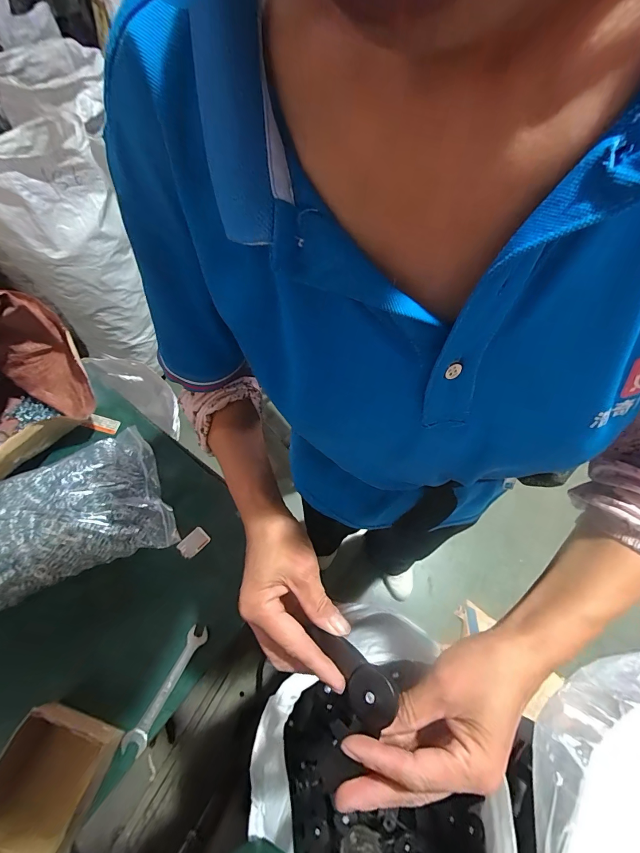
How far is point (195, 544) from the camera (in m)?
0.505
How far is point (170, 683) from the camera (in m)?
0.421
